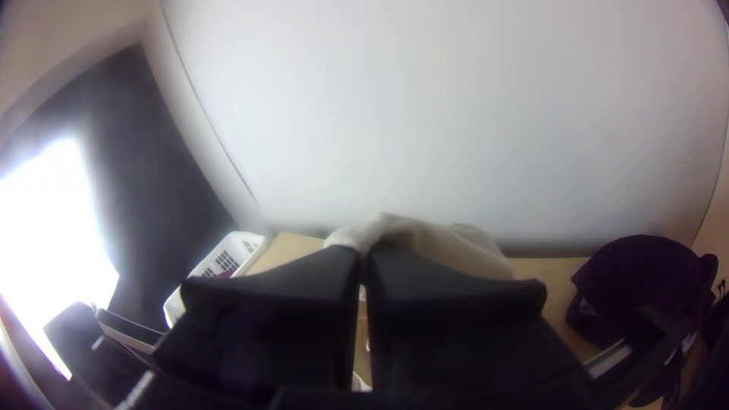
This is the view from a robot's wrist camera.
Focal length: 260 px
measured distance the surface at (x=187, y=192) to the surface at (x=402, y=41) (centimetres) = 167
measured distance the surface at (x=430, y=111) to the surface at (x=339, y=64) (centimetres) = 25
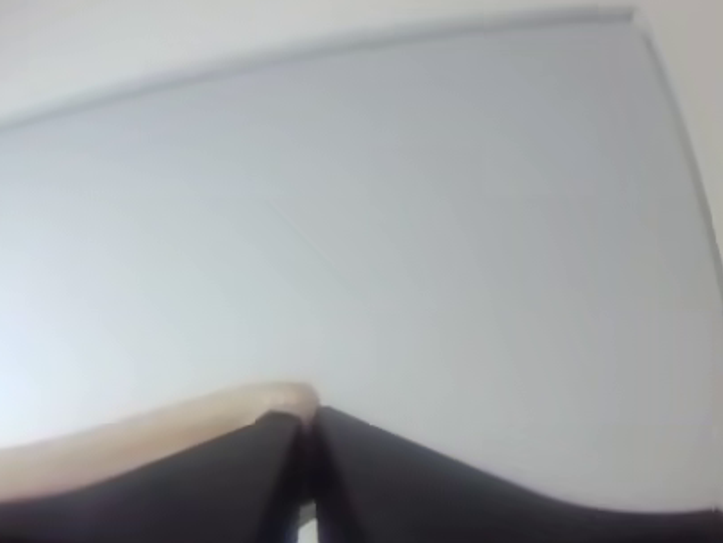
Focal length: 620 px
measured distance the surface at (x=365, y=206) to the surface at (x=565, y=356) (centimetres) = 36
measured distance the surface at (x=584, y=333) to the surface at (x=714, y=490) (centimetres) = 33
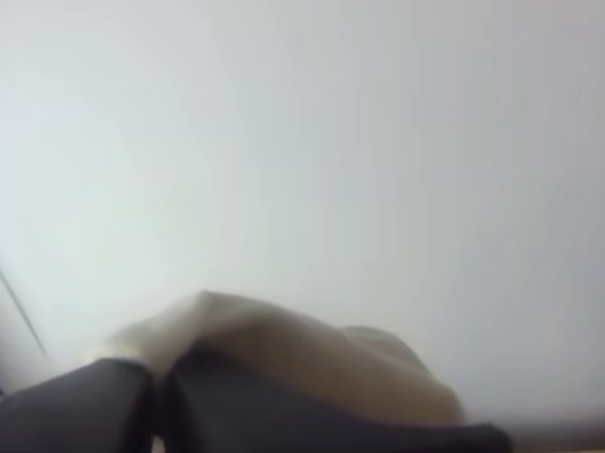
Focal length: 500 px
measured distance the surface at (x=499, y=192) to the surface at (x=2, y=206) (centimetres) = 104
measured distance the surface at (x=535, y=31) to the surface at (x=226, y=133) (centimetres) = 44
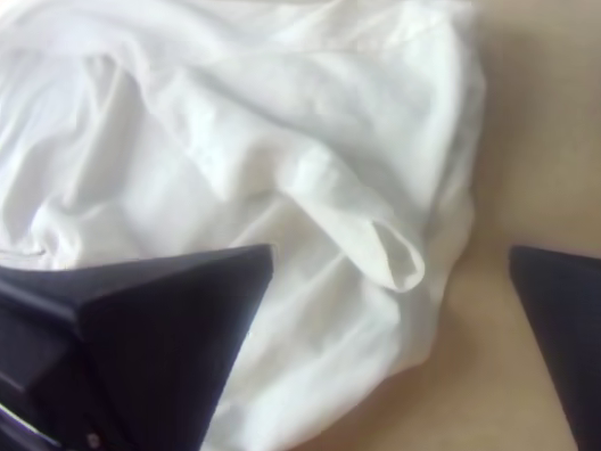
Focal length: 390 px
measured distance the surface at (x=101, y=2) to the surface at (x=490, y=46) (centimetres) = 38
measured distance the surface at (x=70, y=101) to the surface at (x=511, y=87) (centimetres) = 34
